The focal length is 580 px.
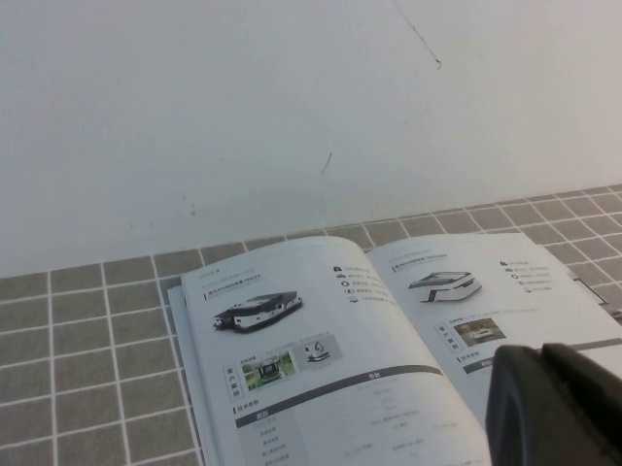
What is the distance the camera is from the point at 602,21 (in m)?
0.655

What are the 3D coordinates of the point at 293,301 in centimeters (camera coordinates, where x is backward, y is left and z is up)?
(-53.8, 1.8, -6.1)

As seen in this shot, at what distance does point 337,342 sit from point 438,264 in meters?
0.177

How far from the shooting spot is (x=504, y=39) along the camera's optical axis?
24.48 inches

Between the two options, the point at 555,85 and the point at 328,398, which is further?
the point at 555,85

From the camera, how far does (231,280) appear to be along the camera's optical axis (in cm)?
57.3

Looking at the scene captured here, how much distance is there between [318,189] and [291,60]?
161mm

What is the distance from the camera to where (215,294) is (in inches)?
22.21

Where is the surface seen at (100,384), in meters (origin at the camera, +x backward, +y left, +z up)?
(-0.484, 0.175, -0.124)

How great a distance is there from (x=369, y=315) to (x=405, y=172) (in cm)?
23.0

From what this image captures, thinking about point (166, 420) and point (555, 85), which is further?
point (555, 85)

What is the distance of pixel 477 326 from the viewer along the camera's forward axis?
547 mm

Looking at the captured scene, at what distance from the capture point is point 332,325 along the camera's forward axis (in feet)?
1.678

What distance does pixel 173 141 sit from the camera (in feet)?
1.825

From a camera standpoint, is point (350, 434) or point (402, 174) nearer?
point (350, 434)

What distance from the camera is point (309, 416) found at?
0.446 meters

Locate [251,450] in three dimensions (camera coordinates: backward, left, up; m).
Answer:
(-0.434, 0.045, -0.160)

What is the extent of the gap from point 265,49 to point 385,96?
145 mm

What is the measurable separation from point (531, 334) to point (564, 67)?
32.7 cm

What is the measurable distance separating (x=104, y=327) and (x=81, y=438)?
118mm

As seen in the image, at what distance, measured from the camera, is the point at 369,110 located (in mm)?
616
